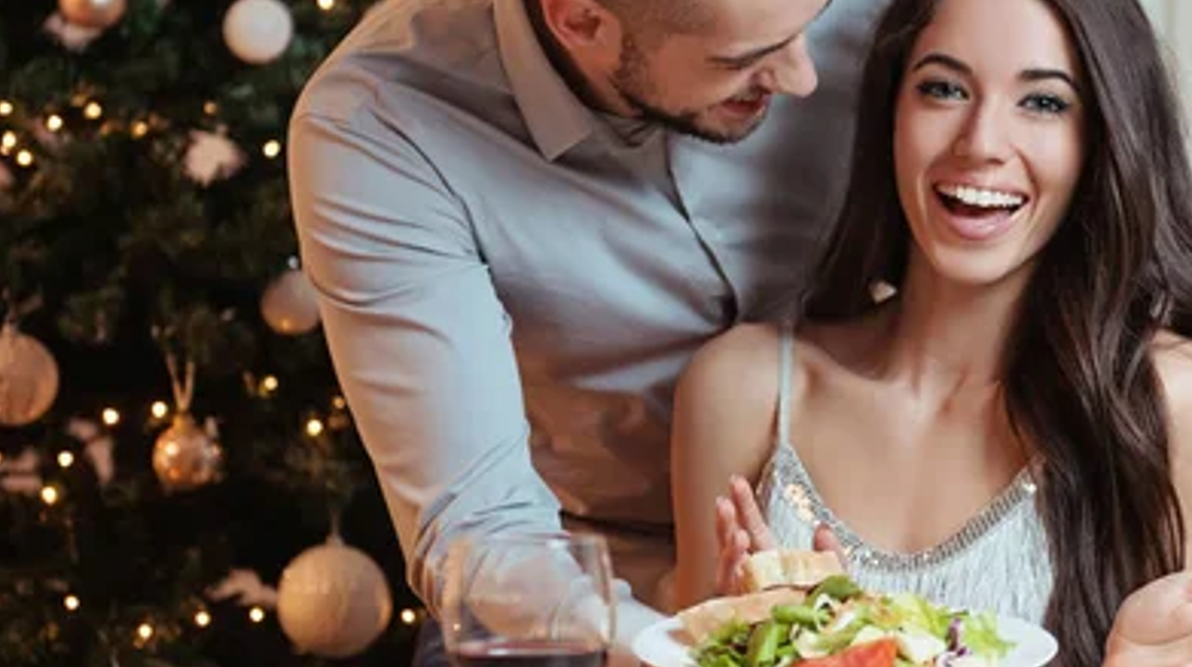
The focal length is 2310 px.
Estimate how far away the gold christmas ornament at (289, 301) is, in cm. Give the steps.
Opposite edges: (290, 267), (289, 336)
Actual size ≈ 9.2 cm
Size in pixels = √((290 - 289)² + (336 - 267)²) = 69 px
Distance = focal length · actual size / size in pixels = 2310 · 9.2 / 69 = 308.0 cm
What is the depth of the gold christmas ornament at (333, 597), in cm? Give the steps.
Opposite edges: (333, 536), (333, 658)
Actual size ≈ 16.3 cm
Size in pixels = 658 - 536 = 122 px
Distance = focal length · actual size / size in pixels = 2310 · 16.3 / 122 = 308.6 cm
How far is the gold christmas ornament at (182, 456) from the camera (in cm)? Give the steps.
Opposite edges: (185, 412), (185, 490)
Actual size ≈ 10.4 cm
Size in pixels = 490 - 412 = 78 px
Distance = focal length · actual size / size in pixels = 2310 · 10.4 / 78 = 308.0 cm
